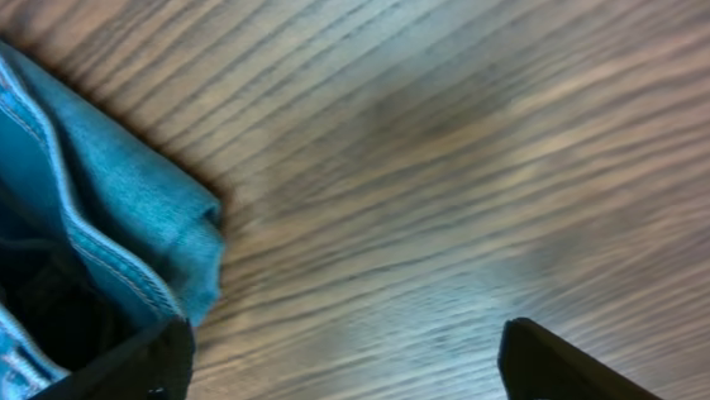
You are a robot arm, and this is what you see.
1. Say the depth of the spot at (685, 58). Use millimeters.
It's roughly 140 millimeters from the lens.
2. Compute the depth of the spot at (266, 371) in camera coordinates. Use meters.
I'd say 0.188 meters.
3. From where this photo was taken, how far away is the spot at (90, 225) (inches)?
That's 5.2 inches.
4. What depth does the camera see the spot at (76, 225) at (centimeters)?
The spot at (76, 225) sits about 12.8 centimeters away.
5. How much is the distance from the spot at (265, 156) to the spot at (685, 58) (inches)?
6.0 inches
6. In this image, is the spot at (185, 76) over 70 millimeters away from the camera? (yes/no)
yes
